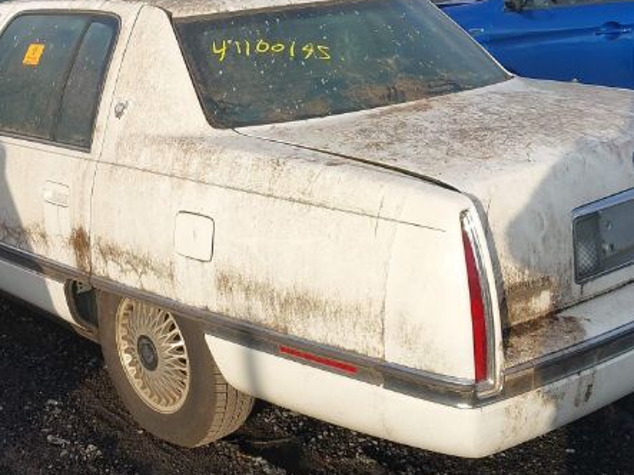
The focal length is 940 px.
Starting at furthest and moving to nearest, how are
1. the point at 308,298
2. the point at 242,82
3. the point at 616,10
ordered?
the point at 616,10, the point at 242,82, the point at 308,298

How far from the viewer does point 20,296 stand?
4.02 m

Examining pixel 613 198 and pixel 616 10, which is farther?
pixel 616 10

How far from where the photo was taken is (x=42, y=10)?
4.12 m

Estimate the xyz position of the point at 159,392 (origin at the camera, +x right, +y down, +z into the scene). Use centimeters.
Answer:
(-60, 59, 354)

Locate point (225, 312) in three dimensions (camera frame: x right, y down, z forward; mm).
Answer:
(-291, 238, 2966)

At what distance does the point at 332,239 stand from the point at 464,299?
418mm

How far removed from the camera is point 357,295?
2644mm

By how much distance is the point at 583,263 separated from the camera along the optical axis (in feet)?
9.44

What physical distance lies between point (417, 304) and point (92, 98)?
173 cm

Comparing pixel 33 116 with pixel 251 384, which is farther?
pixel 33 116

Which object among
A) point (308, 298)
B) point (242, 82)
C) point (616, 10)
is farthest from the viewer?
point (616, 10)

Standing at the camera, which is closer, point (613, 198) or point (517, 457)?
point (613, 198)

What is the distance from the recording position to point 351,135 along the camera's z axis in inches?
124

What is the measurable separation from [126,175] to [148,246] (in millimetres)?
301

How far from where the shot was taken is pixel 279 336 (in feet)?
9.31

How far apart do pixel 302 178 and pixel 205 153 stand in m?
0.44

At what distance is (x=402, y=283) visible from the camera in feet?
8.39

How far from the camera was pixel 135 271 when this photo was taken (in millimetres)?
3267

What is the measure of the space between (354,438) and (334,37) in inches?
62.3

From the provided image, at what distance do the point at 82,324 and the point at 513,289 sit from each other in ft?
6.14

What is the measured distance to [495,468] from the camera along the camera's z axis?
3426mm

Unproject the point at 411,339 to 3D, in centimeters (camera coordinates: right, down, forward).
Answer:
(25, 28, 257)
